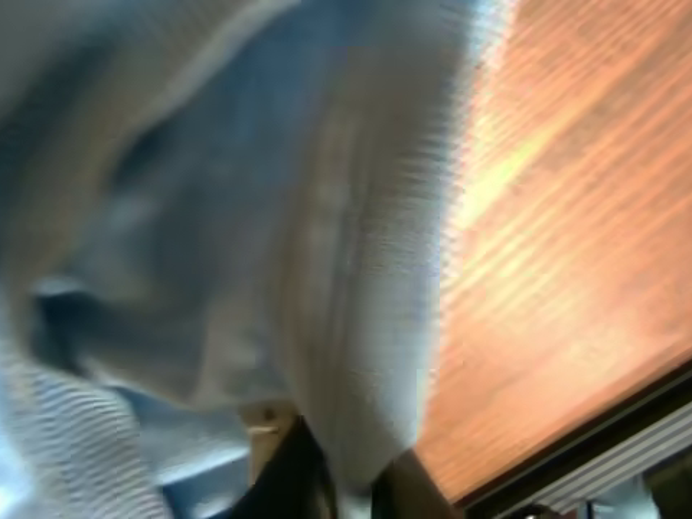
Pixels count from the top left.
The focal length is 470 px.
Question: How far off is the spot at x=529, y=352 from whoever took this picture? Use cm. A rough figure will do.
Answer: approx. 20 cm

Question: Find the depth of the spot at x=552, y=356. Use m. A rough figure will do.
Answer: approx. 0.21 m

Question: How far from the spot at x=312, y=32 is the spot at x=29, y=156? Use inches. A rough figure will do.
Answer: approx. 3 in

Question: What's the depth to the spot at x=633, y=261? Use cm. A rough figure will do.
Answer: approx. 18 cm

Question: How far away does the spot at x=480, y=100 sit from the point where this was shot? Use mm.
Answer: approx. 122 mm

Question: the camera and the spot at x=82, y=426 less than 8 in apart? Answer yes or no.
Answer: yes

